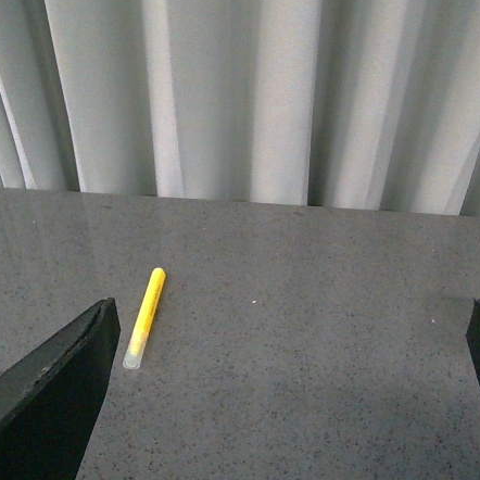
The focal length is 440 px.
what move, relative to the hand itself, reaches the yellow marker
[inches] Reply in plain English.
Move the gripper 4 in to the left, 9 in down and 9 in forward.
